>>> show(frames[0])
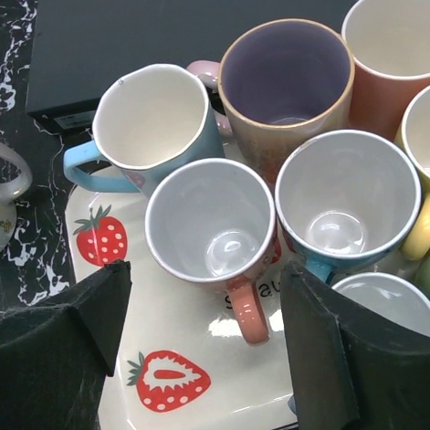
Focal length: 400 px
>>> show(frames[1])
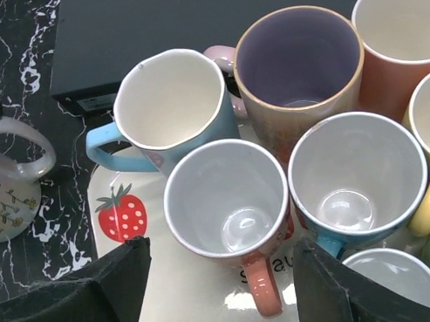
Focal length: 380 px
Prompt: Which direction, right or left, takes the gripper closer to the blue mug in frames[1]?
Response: right

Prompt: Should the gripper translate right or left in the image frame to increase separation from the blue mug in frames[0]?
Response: left

